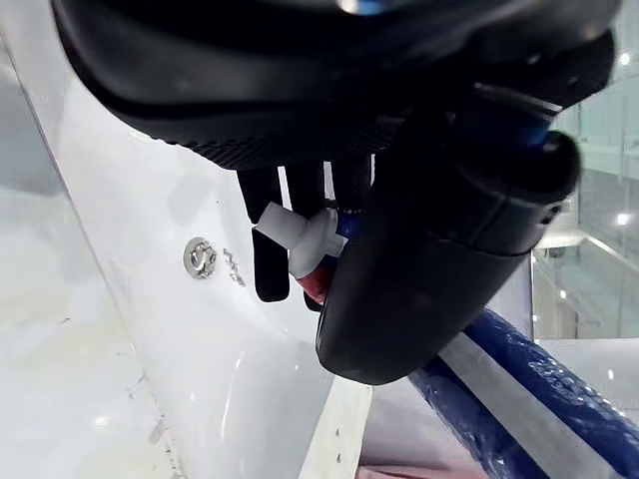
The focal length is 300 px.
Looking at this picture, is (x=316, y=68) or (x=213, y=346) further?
(x=213, y=346)

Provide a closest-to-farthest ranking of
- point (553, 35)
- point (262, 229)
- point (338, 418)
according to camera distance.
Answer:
point (553, 35) → point (262, 229) → point (338, 418)

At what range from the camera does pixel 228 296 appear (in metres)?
0.45

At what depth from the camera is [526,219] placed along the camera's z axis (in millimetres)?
46

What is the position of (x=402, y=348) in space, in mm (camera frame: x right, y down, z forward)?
(15, 21, 67)

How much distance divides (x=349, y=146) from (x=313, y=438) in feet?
1.38

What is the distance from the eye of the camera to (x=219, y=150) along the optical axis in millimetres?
75

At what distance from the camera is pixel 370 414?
0.64 m

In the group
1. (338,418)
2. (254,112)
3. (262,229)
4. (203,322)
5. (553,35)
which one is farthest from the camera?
(338,418)

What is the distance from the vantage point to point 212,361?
40.2 cm

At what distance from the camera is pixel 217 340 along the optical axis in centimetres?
42.0

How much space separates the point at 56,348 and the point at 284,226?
12.7 centimetres

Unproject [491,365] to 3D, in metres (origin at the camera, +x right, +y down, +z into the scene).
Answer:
(0.037, 0.027, 0.072)

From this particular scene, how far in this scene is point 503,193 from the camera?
0.04 m

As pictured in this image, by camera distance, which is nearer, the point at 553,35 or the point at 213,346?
the point at 553,35

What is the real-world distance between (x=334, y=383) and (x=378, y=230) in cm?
48.0

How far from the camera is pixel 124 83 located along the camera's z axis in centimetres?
5.2

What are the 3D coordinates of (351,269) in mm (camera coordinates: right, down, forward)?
(4, 3, 61)

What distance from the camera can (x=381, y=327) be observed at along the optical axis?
2.54 inches

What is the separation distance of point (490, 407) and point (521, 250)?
41 millimetres

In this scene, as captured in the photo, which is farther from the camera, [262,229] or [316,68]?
[262,229]

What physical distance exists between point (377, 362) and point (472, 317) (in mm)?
25

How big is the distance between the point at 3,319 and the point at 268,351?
0.38 metres
